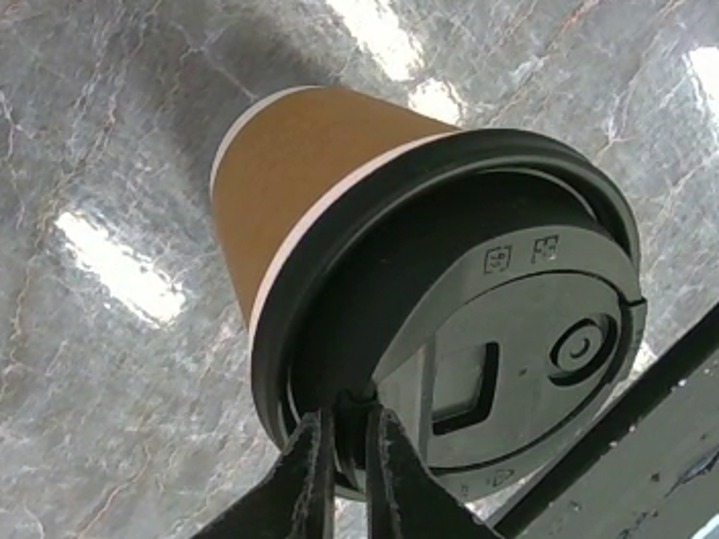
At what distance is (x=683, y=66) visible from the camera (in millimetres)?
296

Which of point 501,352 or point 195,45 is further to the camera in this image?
point 195,45

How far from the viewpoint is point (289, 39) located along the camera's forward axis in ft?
0.767

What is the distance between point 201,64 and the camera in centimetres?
22.7

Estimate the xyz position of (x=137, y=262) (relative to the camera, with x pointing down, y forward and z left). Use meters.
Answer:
(-0.002, 0.245, 0.067)

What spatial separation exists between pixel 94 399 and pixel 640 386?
25.0cm

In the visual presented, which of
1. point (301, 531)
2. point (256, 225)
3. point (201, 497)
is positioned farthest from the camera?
point (201, 497)

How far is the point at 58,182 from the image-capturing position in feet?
0.738

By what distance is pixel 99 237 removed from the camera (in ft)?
0.776

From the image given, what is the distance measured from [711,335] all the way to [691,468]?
8.1 centimetres

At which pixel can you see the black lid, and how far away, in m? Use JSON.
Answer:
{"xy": [481, 333], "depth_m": 0.150}

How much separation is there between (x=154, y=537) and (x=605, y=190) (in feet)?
0.713

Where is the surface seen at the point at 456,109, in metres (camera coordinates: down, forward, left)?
(-0.052, 0.266, -0.032)

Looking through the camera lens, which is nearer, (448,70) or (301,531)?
(301,531)

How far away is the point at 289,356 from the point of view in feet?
0.490

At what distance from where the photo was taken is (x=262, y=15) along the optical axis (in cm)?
22.8

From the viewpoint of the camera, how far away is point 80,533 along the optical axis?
281mm

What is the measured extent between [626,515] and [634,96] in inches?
8.98
